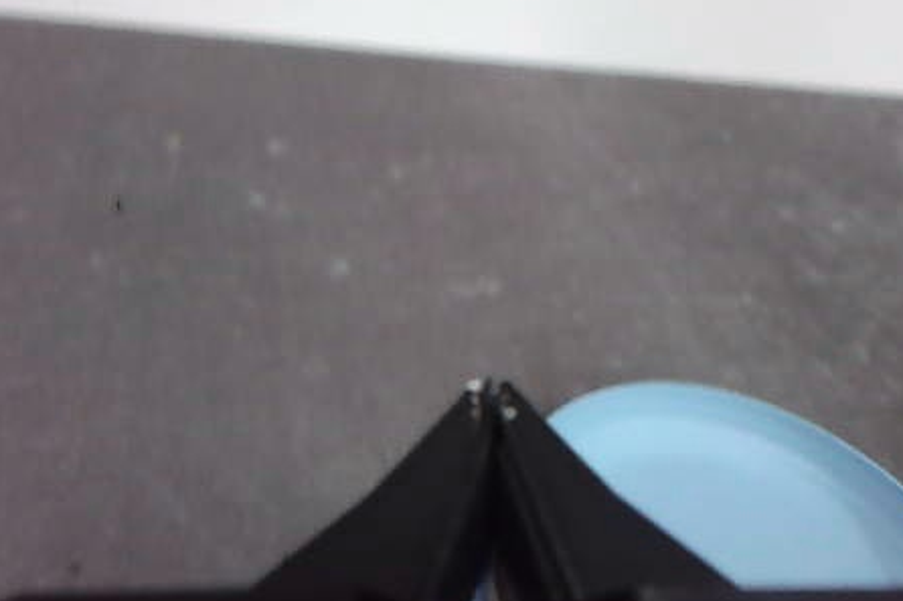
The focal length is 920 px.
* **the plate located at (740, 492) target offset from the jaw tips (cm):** 11.2 to the right; 18.6 down; 23.3 forward
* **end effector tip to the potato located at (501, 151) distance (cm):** not in this picture
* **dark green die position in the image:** dark green die not visible
